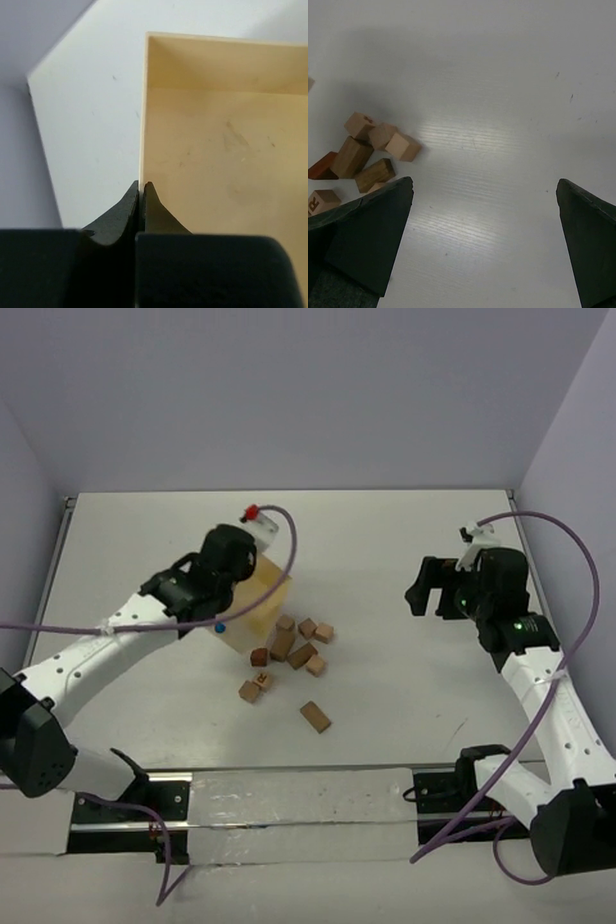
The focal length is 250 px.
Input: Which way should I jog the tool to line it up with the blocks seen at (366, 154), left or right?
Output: Relative to my fingers, the blocks seen at (366, 154) is on my left.
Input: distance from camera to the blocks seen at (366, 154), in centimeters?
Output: The depth of the blocks seen at (366, 154) is 38.4 cm.
